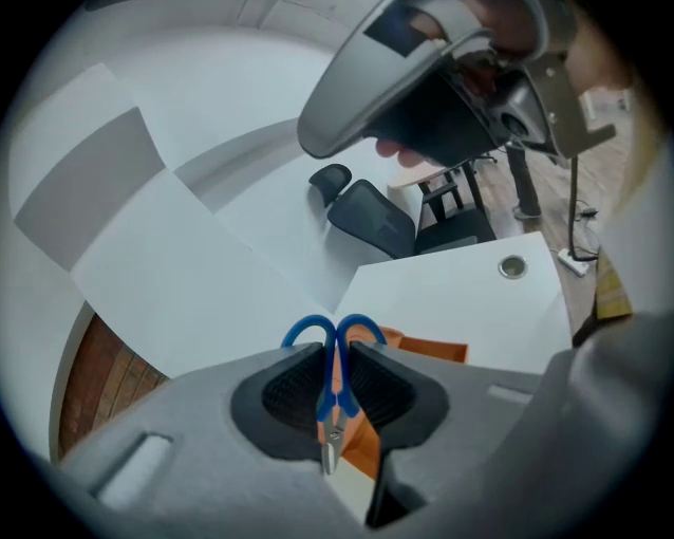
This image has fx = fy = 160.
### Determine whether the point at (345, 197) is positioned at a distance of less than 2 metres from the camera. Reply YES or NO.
YES

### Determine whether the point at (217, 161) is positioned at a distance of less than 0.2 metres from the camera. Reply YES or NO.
NO

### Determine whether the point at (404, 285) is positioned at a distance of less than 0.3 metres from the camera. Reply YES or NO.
NO

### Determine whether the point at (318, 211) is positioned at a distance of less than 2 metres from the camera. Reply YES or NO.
YES

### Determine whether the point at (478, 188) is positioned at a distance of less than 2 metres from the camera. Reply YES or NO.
YES

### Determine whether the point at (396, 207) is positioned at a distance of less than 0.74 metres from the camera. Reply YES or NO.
NO

